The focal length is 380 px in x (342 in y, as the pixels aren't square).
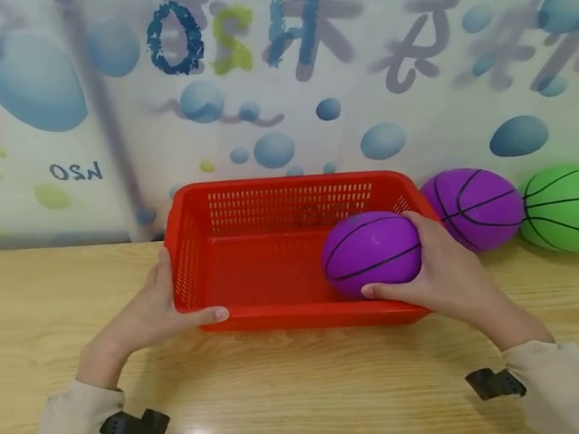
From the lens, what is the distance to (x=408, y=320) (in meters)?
0.51

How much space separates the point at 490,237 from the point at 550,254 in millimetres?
128

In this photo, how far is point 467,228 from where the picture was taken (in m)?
0.55

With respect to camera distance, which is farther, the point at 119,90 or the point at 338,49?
the point at 338,49

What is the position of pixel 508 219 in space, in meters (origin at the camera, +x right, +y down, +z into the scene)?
(0.281, 0.006, 0.564)

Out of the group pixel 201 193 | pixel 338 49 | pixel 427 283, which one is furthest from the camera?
pixel 201 193

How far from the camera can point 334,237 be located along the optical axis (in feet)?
1.54

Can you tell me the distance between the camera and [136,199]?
0.57 metres

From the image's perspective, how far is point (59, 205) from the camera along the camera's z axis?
55.6cm

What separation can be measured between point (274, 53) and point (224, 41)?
0.06 meters

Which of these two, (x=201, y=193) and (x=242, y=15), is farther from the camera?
(x=201, y=193)

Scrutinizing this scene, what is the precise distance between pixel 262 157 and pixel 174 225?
17.5 cm

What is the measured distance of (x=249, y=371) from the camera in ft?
1.49

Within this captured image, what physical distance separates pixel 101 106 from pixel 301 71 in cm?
25.5

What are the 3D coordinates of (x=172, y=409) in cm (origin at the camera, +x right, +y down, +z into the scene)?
(-13.3, 24.8, 41.4)

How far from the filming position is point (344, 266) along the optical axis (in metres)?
0.45

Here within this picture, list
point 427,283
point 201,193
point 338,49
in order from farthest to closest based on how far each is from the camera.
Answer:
point 201,193, point 338,49, point 427,283

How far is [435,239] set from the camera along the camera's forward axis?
42.7 centimetres

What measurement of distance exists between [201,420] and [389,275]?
0.891 feet

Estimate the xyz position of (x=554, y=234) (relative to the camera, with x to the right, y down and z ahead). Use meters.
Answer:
(0.349, 0.028, 0.588)

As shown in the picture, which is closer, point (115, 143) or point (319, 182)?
point (115, 143)

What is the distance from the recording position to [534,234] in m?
0.60

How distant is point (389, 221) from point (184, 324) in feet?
0.85
